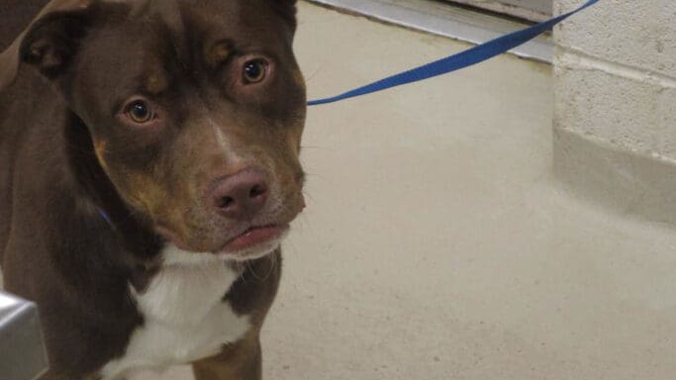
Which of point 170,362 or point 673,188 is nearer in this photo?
point 170,362

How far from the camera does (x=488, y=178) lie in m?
3.53

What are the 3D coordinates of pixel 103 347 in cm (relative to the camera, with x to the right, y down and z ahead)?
(-43, 29, 208)

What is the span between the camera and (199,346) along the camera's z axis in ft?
7.13

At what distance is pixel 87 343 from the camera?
6.77ft

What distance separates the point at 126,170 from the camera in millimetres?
1859

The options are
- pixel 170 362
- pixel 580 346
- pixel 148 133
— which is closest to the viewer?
pixel 148 133

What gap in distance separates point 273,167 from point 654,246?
1.76m

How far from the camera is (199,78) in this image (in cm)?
186

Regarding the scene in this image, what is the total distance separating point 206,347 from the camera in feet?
7.20

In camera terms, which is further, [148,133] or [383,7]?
[383,7]

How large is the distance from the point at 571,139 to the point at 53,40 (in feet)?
6.13

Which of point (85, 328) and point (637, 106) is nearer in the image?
point (85, 328)

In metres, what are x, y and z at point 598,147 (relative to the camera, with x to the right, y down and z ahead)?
(0.75, -0.12, 3.32)

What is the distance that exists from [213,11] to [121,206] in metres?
0.37

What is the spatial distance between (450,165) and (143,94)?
1.88 meters

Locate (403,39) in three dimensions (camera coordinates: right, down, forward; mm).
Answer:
(240, -556, 4200)

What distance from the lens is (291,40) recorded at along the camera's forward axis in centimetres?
203

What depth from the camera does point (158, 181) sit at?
1840 millimetres

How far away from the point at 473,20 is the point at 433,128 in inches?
25.1

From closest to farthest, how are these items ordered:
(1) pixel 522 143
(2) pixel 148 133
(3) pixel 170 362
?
(2) pixel 148 133
(3) pixel 170 362
(1) pixel 522 143

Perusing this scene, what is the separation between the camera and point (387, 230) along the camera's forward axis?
11.0 ft

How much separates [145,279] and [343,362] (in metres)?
1.00
